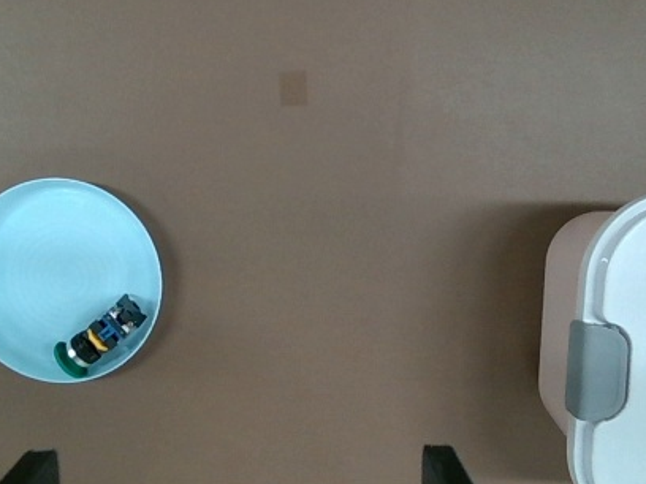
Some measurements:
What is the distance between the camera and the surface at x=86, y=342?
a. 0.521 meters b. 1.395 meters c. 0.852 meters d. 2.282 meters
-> a
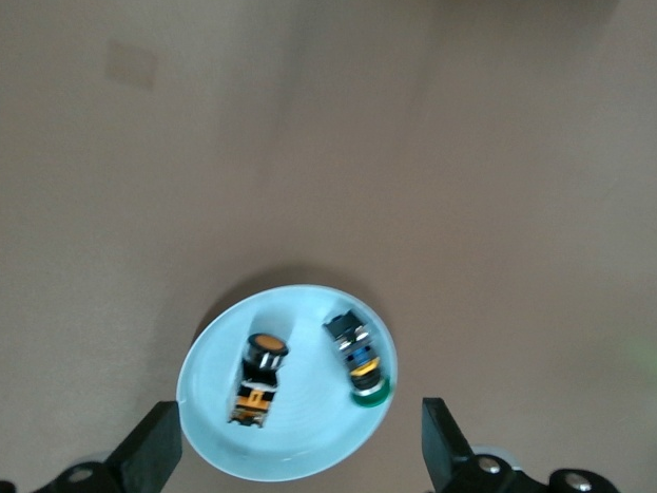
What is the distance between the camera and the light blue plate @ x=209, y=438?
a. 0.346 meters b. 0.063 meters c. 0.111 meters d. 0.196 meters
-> a
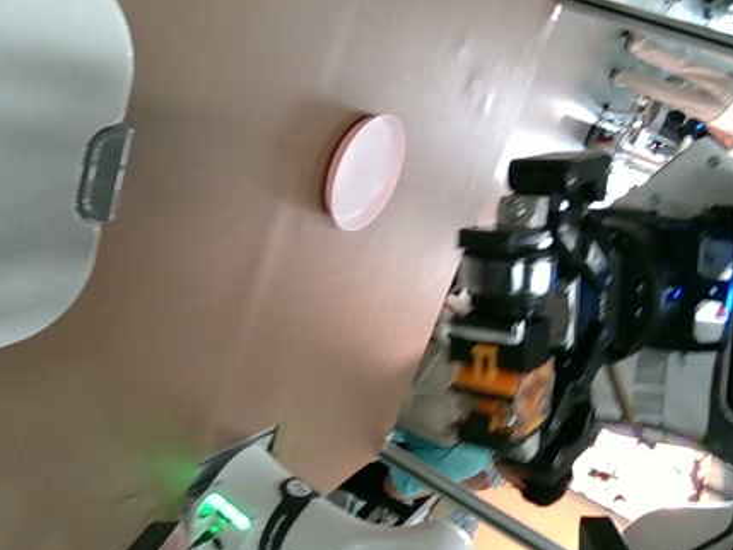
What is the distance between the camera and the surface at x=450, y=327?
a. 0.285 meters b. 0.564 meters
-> a
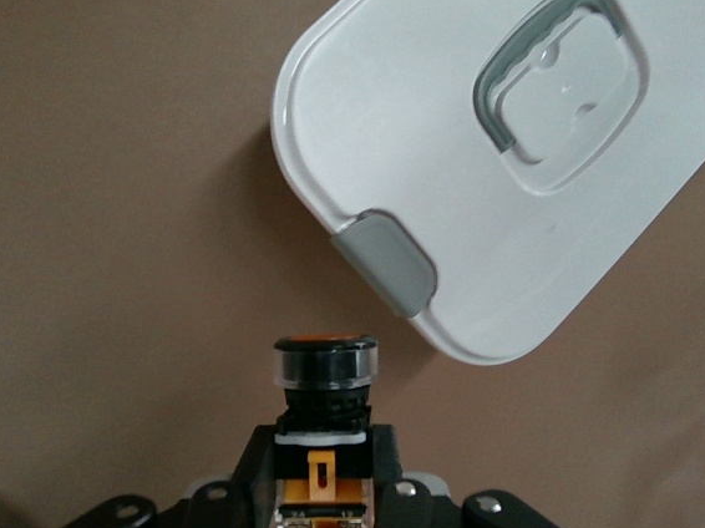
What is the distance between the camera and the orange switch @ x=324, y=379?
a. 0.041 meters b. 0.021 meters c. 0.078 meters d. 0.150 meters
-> d
